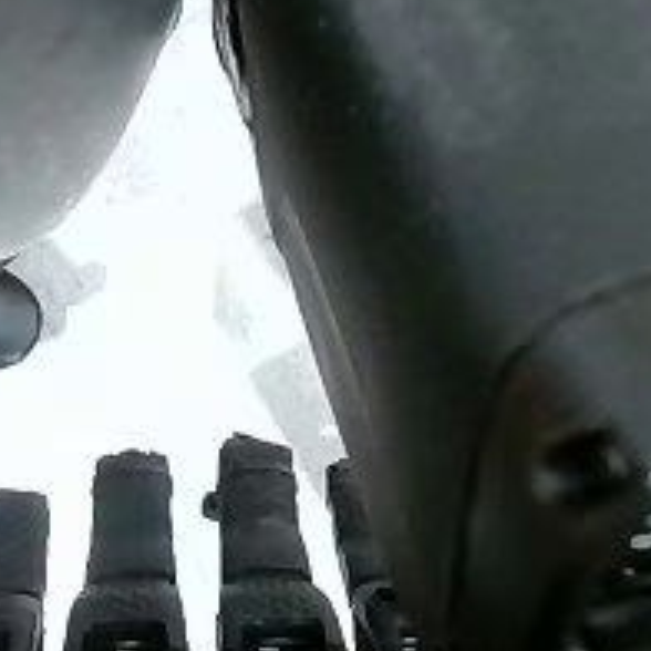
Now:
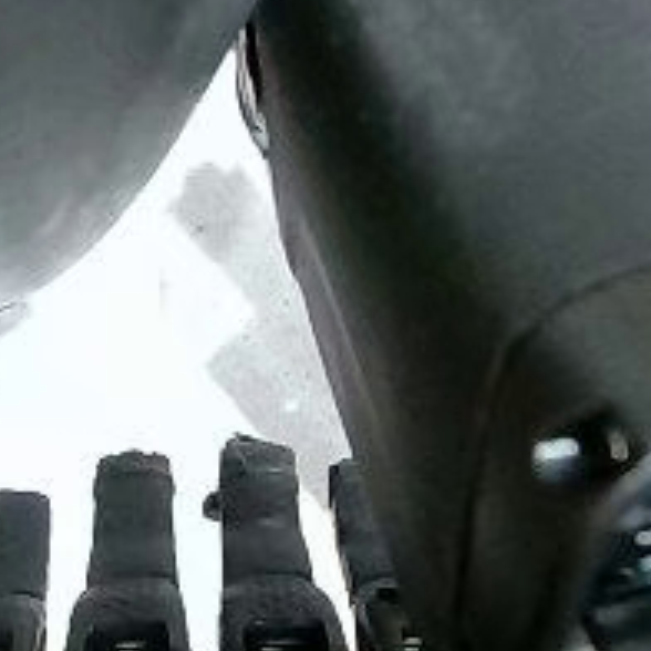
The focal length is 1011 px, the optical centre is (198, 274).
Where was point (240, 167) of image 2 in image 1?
hidden
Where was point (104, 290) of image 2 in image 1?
[151, 286]
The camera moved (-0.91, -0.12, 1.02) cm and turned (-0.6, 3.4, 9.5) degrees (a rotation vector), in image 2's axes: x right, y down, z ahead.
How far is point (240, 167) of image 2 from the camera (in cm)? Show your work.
Match in image 1: hidden, so can't triangulate
Depth ≈ 75.9 cm
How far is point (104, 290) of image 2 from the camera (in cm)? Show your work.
Match in image 1: (151, 286)
Lens distortion: small
With the camera's turn undone = (151, 286) rotated by (0.6, -3.4, -9.5) degrees = (93, 288)
Disparity in x = 93 - 104 = -11 px
Pixels from centre = 93 - 198 = -105 px
Depth = (focal length * move right - pixels from centre * move ahead) / disparity = (1011 * (-0.91) - (-105) * 1.02) / (-11) = (-920.01 - (-107.1)) / (-11) = -812.91 / (-11) = 73.9 cm
